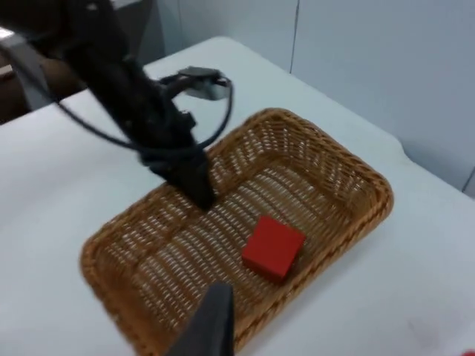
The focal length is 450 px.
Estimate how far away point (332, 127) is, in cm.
83.9
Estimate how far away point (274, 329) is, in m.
0.554
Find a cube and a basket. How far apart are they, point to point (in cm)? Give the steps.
Cube: at (272, 247), depth ≈ 56.0 cm
Basket: at (326, 152), depth ≈ 61.1 cm
Gap across the image ≈ 14.5 cm
Depth gap = 61.1 - 56.0 = 5.1 cm
Straight-line distance = √(gap across the image² + depth gap²) = √(14.5² + 5.1²) = 15.4 cm
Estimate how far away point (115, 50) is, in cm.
41.3
